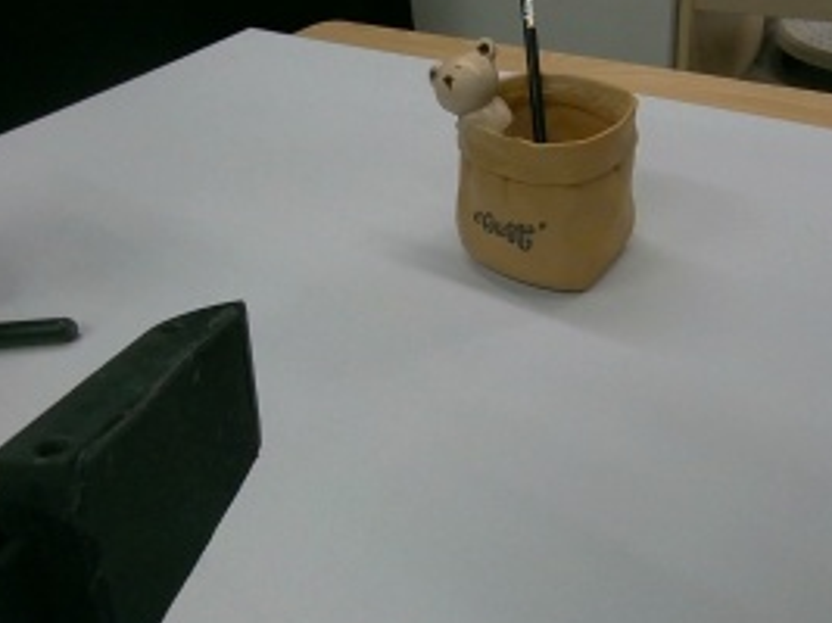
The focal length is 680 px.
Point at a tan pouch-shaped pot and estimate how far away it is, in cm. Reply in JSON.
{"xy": [543, 213], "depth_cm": 28.4}
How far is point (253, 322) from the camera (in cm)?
31.9
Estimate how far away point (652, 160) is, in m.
0.399
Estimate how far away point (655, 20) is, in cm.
149.6
